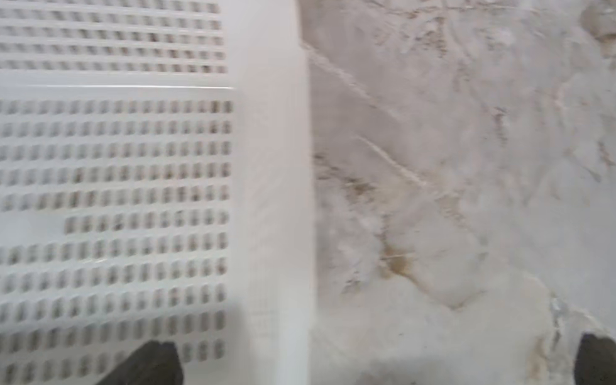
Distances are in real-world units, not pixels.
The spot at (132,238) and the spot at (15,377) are 9 centimeters apart.
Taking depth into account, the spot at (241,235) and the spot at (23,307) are 13 centimeters apart.
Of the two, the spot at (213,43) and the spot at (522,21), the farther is the spot at (522,21).
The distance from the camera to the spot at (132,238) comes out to 32 centimeters.
